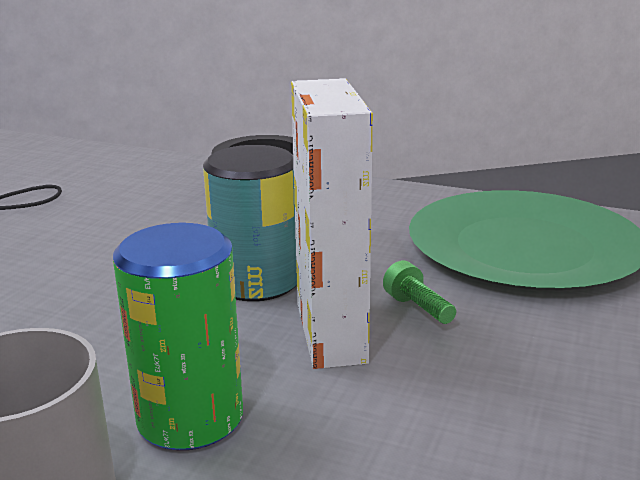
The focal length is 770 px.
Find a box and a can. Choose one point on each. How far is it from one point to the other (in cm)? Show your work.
Box: pixel (333, 219), depth ~ 48.4 cm
Can: pixel (180, 333), depth ~ 41.7 cm
Difference in the image plane ~ 10.6 cm
Depth difference = 48.4 - 41.7 = 6.7 cm
Distance = sqrt(difference in the image plane**2 + depth difference**2) = sqrt(10.6**2 + 6.7**2) = 12.5 cm
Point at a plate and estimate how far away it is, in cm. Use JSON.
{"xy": [528, 238], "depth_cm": 70.9}
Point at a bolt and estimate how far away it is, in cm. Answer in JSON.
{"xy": [412, 289], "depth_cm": 59.0}
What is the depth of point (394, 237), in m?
0.72
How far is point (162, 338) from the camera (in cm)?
41.8
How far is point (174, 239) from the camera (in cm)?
43.5
